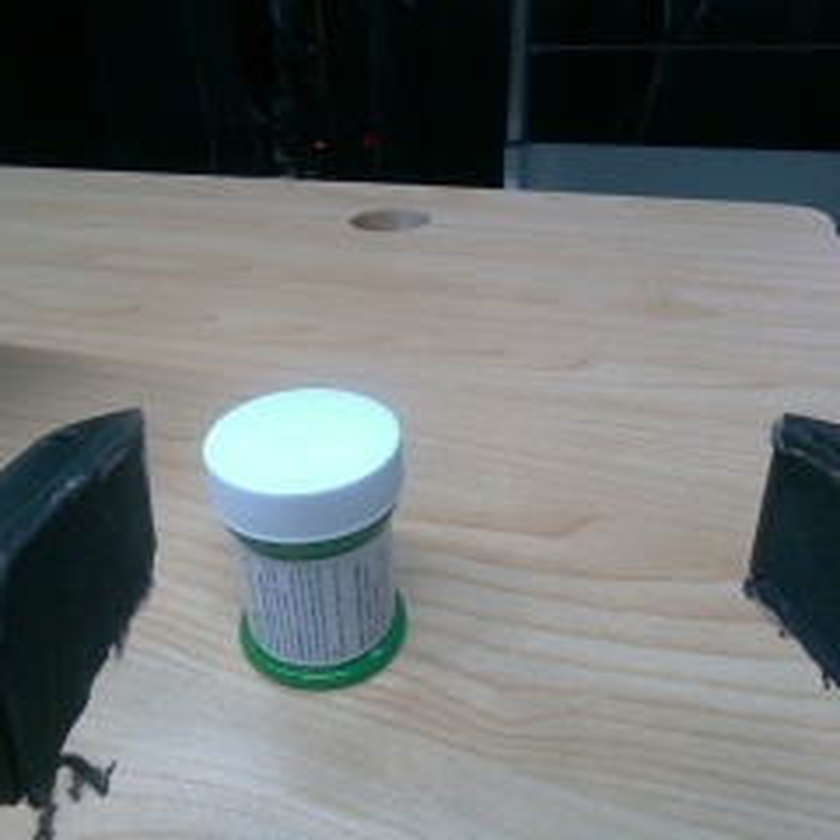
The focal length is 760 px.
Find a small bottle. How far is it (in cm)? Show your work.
Location: (302, 449)
Edge pixels: (301, 390), (307, 687)
Size in the image = √((307 - 301)² + (687 - 390)²) = 297 px
Actual size ≈ 6.5 cm
Distance from the camera = focal length · actual size / size in the image = 760 · 6.5 / 297 = 16.6 cm
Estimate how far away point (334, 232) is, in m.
0.45
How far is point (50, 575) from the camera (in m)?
0.07
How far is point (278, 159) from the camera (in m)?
2.03
